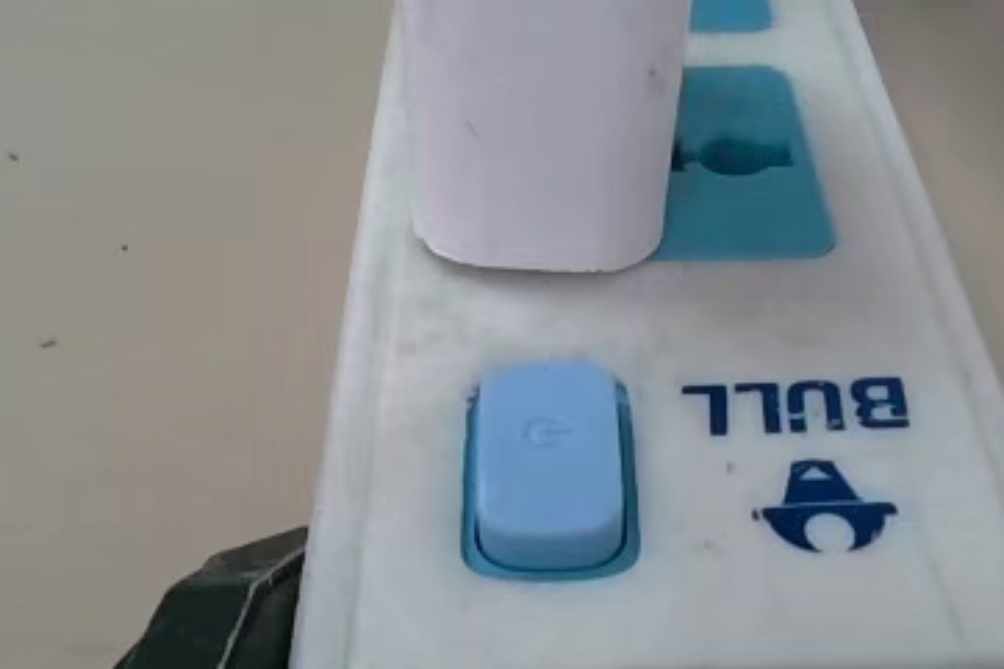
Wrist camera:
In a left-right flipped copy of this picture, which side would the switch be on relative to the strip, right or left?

Right

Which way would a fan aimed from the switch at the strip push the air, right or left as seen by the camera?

Right

